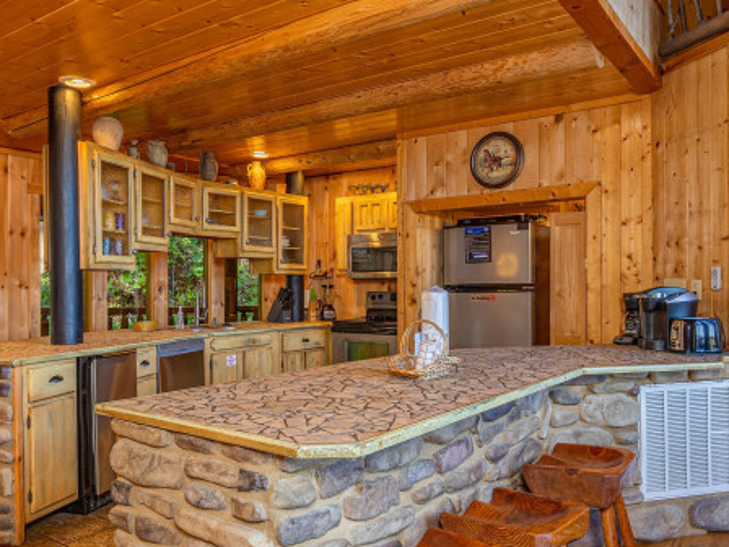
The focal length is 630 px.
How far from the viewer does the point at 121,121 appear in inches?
177

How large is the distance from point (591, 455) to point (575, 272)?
2.30 meters

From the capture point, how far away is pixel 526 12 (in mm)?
2924

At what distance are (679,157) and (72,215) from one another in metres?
3.45

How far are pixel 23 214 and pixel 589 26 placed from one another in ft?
13.9

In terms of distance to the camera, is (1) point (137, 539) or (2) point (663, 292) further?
(2) point (663, 292)

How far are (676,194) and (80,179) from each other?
346 centimetres

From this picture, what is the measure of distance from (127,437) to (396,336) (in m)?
3.65

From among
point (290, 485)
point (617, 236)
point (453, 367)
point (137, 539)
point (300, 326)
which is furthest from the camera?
point (300, 326)

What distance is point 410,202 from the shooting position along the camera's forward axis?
16.1ft

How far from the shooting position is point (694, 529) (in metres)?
3.12

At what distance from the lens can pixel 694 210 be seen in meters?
3.65

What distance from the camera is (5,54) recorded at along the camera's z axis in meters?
3.16

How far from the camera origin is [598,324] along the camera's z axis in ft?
13.8

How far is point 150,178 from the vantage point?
445 cm

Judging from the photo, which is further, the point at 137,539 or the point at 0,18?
the point at 0,18

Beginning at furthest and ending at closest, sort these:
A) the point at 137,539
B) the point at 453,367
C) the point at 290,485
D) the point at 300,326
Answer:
the point at 300,326 → the point at 453,367 → the point at 137,539 → the point at 290,485

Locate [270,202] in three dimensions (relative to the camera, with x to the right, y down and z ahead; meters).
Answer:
(-0.86, -0.64, 5.69)

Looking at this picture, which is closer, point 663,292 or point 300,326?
point 663,292

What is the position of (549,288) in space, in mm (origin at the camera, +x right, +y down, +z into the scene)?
(1388, 124, 4859)

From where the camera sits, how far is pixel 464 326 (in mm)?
4734

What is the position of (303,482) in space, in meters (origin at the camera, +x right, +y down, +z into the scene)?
(-0.15, 0.51, 1.51)

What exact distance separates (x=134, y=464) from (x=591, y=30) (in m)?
2.61
